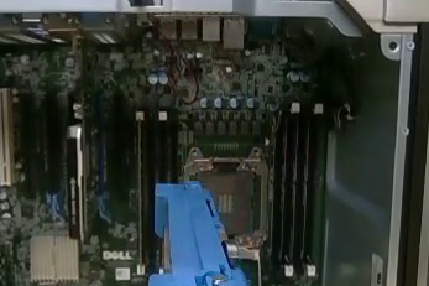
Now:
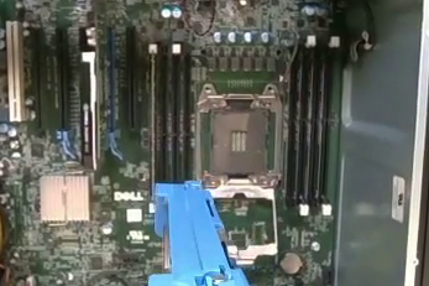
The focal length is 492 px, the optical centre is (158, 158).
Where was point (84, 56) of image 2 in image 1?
[71, 131]
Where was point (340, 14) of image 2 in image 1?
[324, 80]
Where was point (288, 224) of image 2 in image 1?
[274, 282]
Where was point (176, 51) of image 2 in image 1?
[162, 118]
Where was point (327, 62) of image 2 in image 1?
[311, 127]
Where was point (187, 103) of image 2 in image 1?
[174, 166]
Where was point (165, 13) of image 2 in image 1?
[151, 79]
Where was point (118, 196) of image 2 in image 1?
[106, 255]
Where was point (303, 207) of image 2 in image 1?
[288, 268]
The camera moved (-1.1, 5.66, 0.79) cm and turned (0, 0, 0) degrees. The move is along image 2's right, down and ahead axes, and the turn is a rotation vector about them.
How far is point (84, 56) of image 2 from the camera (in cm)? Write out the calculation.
Match in image 1: (71, 131)
Lens distortion: small
Corrected for the turn = (71, 131) rotated by (0, 0, 0) degrees = (71, 131)
Disparity in y = 131 − 56 = 75 px
Pixels from centre = 131 − 158 = -27 px
Depth = (focal length × move down − pixels from centre × move ahead) ÷ disparity = (492 × 5.66 − (-27) × 0.79) ÷ 75 = (2784.72 − (-21.33)) ÷ 75 = 2806.05 ÷ 75 = 37.4 cm
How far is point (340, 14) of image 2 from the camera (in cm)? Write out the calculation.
Match in image 1: (324, 80)
Lens distortion: small
Corrected for the turn = (324, 80) rotated by (0, 0, 0) degrees = (324, 80)
Disparity in y = 80 − 14 = 66 px
Pixels from centre = 80 − 158 = -78 px
Depth = (focal length × move down − pixels from centre × move ahead) ÷ disparity = (492 × 5.66 − (-78) × 0.79) ÷ 66 = (2784.72 − (-61.62)) ÷ 66 = 2846.34 ÷ 66 = 43.1 cm
